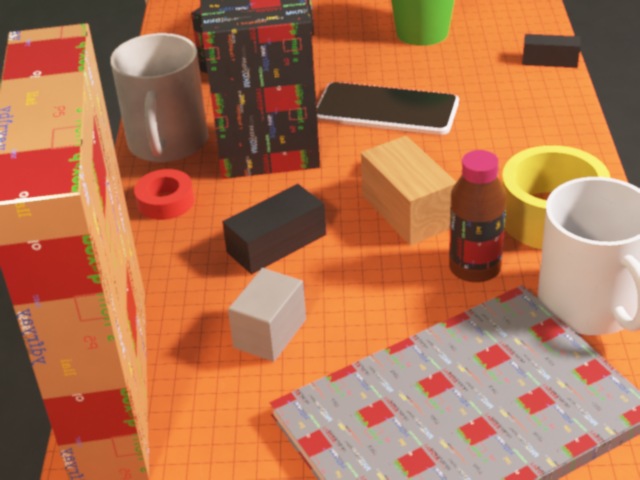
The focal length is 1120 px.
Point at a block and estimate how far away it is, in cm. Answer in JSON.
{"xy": [267, 314], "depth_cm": 90.3}
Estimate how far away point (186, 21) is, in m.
1.37
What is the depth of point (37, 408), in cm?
195.4
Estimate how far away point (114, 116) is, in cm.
264.6
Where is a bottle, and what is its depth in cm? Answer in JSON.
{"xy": [477, 219], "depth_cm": 94.1}
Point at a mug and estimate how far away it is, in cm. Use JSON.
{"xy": [160, 101], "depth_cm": 110.5}
